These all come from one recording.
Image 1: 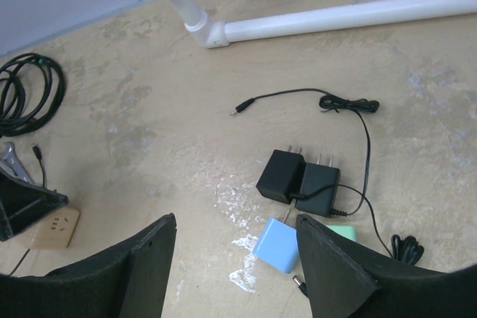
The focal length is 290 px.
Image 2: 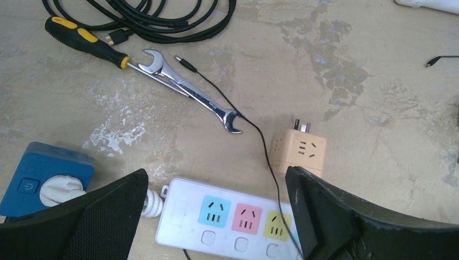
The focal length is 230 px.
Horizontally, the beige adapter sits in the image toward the right.
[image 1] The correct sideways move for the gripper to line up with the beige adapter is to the left.
